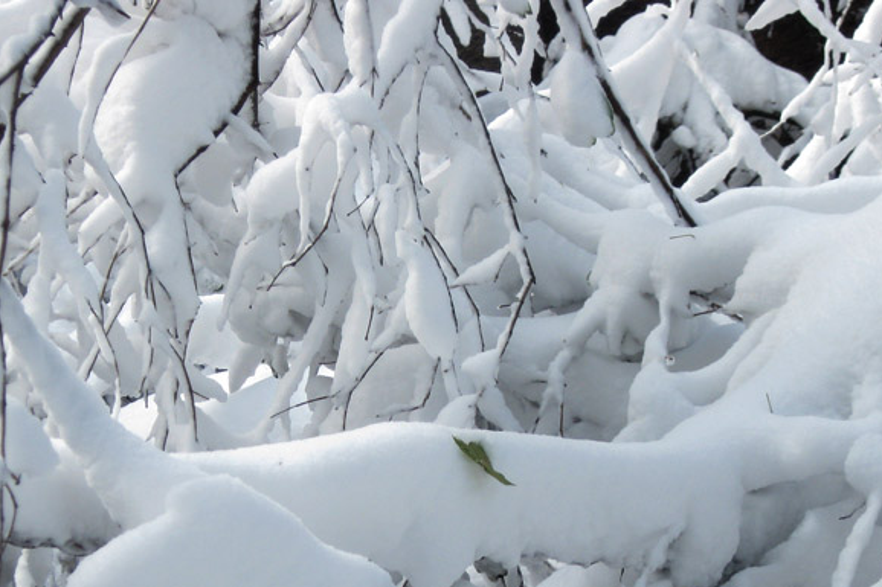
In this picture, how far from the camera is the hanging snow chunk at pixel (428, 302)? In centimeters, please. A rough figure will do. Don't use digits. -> One hundred sixty-four centimetres.
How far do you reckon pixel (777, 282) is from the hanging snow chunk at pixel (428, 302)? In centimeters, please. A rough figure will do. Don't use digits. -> Forty-seven centimetres.
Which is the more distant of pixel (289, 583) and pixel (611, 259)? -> Pixel (611, 259).
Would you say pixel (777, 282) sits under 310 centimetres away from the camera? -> Yes.
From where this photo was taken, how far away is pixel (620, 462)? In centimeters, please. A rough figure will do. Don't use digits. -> One hundred sixty-five centimetres.
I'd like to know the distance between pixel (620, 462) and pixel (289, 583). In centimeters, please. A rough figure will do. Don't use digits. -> Forty-four centimetres.
